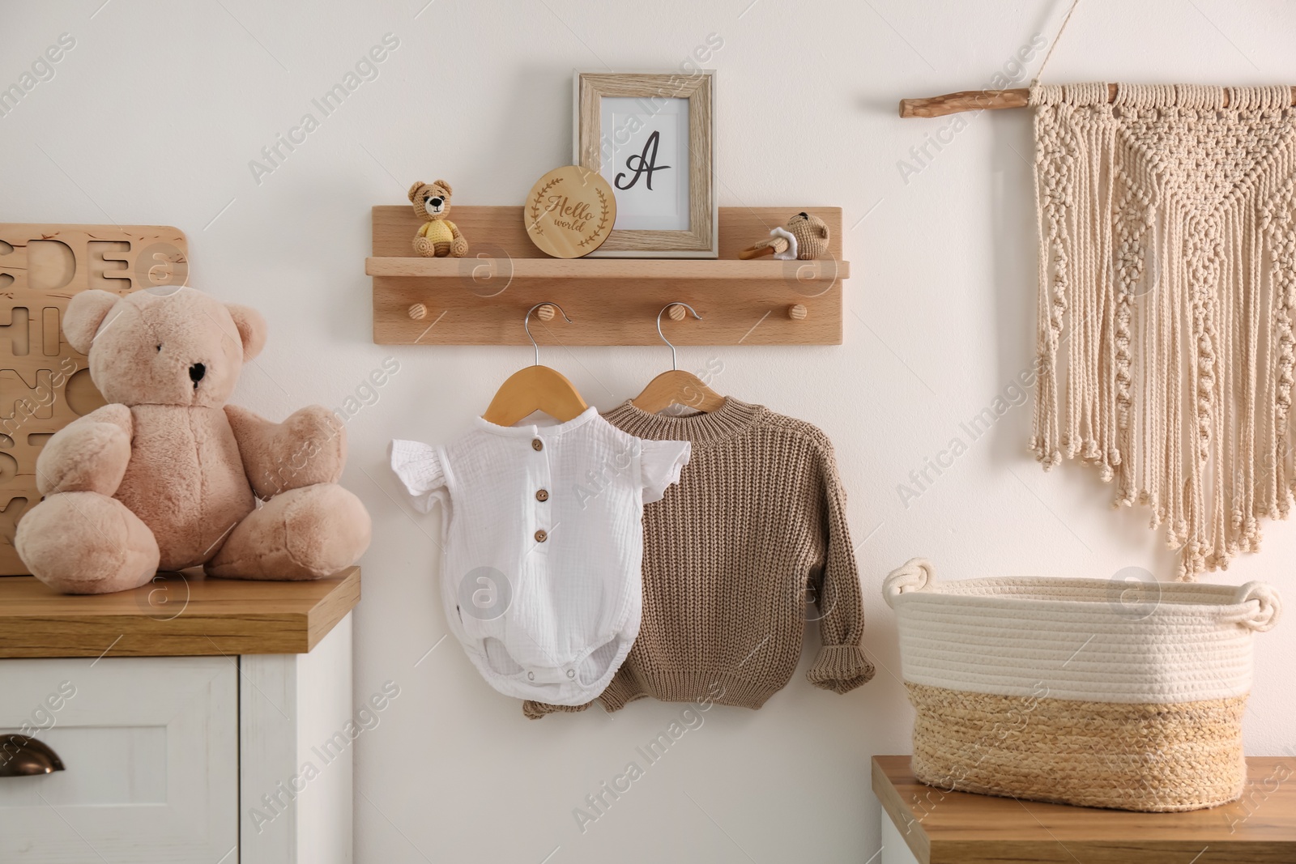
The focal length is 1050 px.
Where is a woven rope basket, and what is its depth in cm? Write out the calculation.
Position in the image: (1077, 687)
Edges: (902, 667), (1244, 699)
Apparent size = √((1244 − 902)² + (699 − 667)²) = 343 px
Real size ≈ 31.7 cm
Distance = focal length × real size ÷ apparent size = 1050 × 31.7 ÷ 343 = 97.0 cm
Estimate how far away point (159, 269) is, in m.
1.092
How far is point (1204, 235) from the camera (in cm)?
113.1
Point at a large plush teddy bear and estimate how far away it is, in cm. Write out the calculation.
Position in the image: (183, 459)
Edges: (64, 334), (347, 565)
Apparent size = √((347 − 64)² + (565 − 334)²) = 365 px
Real size ≈ 34.6 cm
Distance = focal length × real size ÷ apparent size = 1050 × 34.6 ÷ 365 = 99.5 cm
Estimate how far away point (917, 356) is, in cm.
116.0
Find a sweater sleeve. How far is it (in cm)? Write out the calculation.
Position in the image: (836, 589)
Edges: (826, 440), (844, 692)
Apparent size = √((844 − 826)² + (692 − 440)²) = 253 px
Real size ≈ 25.8 cm
Distance = focal length × real size ÷ apparent size = 1050 × 25.8 ÷ 253 = 107.1 cm
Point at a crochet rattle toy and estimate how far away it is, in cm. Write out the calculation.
Position in the image: (794, 240)
Edges: (738, 255), (827, 231)
Apparent size = √((827 − 738)² + (255 − 231)²) = 92 px
Real size ≈ 9.5 cm
Distance = focal length × real size ÷ apparent size = 1050 × 9.5 ÷ 92 = 108.4 cm
